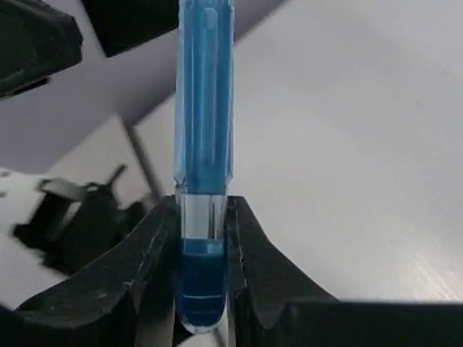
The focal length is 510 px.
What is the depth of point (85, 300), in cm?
7.5
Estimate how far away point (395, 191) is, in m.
0.450
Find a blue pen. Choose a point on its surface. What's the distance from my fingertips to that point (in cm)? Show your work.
Where the fingertips would meet: at (202, 208), depth ~ 14.9 cm
Blue pen: at (206, 5), depth ~ 11.2 cm
Forward = object depth - fingertip depth = 11.2 - 14.9 = -3.7 cm
Right of the fingertips ~ 0.2 cm
Down from the fingertips ~ -4.9 cm
Straight-line distance = sqrt(forward**2 + right**2 + down**2) = sqrt((-3.7)**2 + 0.2**2 + (-4.9)**2) = 6.1 cm
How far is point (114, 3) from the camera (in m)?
0.234
